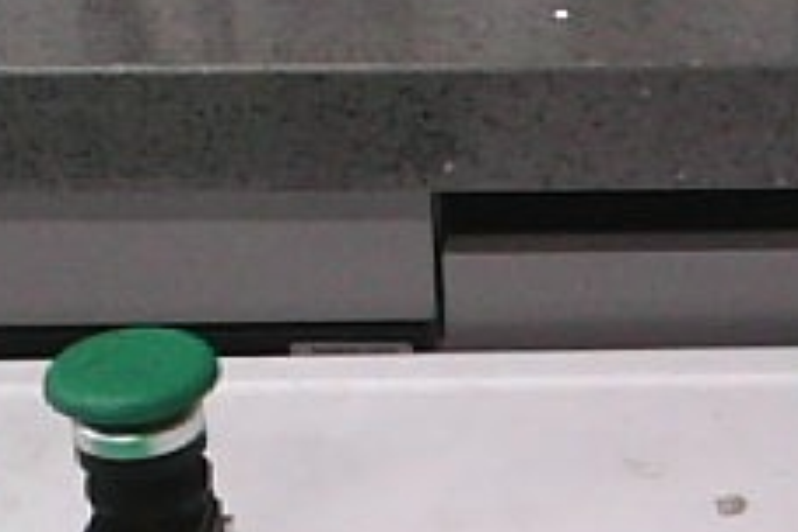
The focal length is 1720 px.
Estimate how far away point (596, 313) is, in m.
0.561
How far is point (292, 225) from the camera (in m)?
0.541
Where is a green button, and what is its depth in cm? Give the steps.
Position in the image: (131, 376)
Endpoints: (47, 381), (215, 381)
Apparent size = 215 - 47 = 168 px
True size ≈ 3.7 cm
Distance = focal length * true size / apparent size = 1720 * 3.7 / 168 = 37.9 cm
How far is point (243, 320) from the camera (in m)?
0.560
